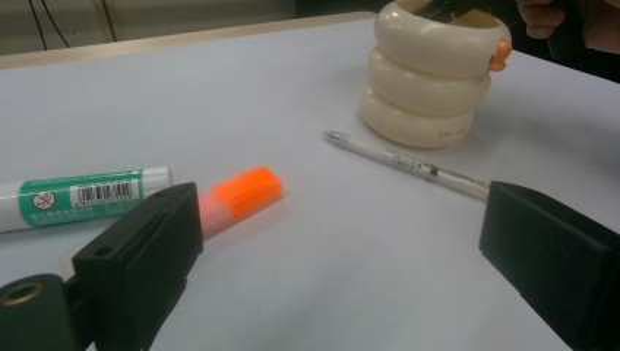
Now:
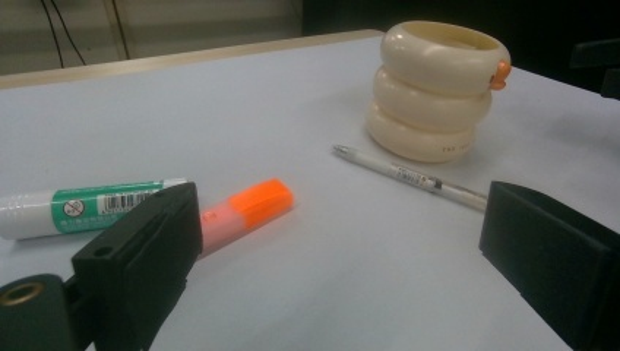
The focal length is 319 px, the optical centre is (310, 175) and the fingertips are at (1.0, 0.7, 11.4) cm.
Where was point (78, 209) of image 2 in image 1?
[49, 201]
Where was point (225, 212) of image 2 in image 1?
[210, 202]
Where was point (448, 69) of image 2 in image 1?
[445, 49]
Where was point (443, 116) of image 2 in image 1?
[440, 99]
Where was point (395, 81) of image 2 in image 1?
[390, 62]
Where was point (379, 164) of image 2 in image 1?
[373, 150]
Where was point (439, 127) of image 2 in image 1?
[435, 111]
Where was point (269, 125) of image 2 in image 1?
[258, 110]
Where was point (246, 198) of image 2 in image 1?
[232, 187]
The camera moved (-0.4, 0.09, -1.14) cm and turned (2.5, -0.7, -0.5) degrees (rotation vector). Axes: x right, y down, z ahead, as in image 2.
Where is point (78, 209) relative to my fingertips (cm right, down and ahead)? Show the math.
Same point in image 1: (49, 201)
Lens distortion: small
Without the rotation = (49, 201) rotated by (-2.5, 0.7, 0.5) degrees = (54, 212)
Disparity in x = 54 - 78 = -24 px
Pixels from centre = 54 - 310 = -256 px
Depth = (focal length * move right - pixels from centre * move ahead) / disparity = (319 * (-0.4) - (-256) * (-1.14)) / (-24) = (-127.6 - 291.84) / (-24) = -419.44 / (-24) = 17.5 cm
Right of the camera ≈ -12.9 cm
Down from the camera ≈ 1.8 cm
From the fingertips = (right, down, depth) - fingertips = (-12.9, 1.8, 17.5) - (1.0, 0.7, 11.4) = (-13.9, 1.1, 6.1) cm
Between the fingers? no
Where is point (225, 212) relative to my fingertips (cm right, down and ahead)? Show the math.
Same point in image 1: (210, 202)
Lens distortion: small, but there's too little parallax to triangulate reliably
Depth ≈ 19.7 cm
Right of the camera = (x - centre x) * depth / focal length = (225 - 310) * 19.7 / 319 = -5.2 cm
Down from the camera = (y - centre y) * depth / focal length = (212 - 175) * 19.7 / 319 = 2.3 cm
From the fingertips = (right, down, depth) - fingertips = (-5.2, 2.3, 19.7) - (1.0, 0.7, 11.4) = (-6.2, 1.6, 8.3) cm
Between the fingers? no
